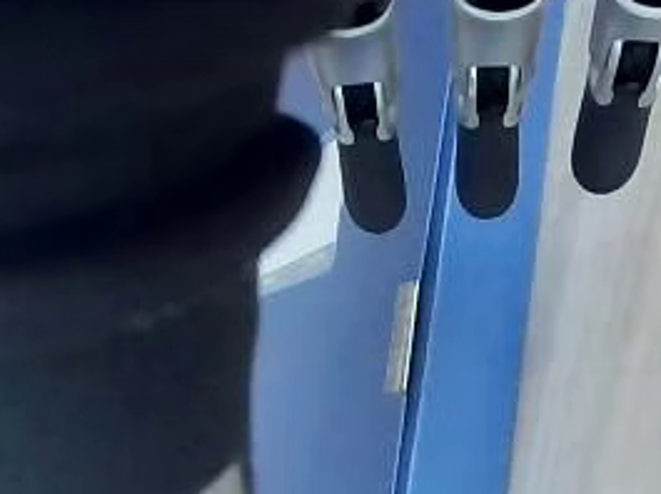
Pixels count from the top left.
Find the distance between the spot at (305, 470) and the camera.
~246 mm.
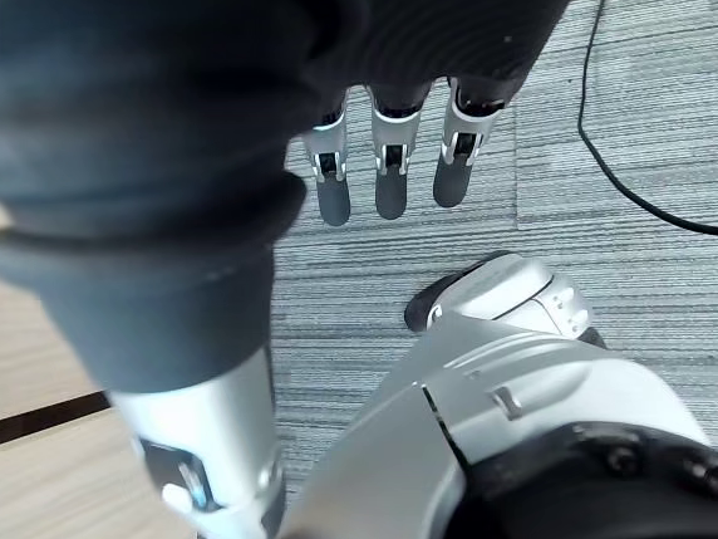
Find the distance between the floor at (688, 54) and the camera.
~514 mm.
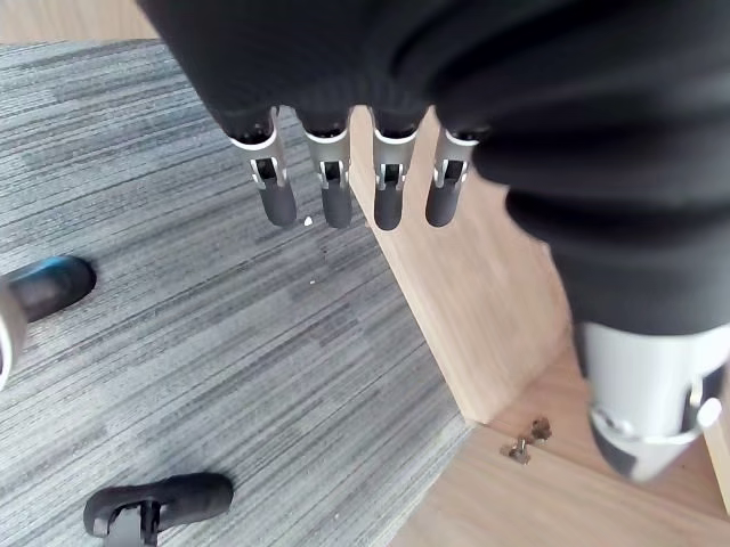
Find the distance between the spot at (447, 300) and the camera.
~697 mm.
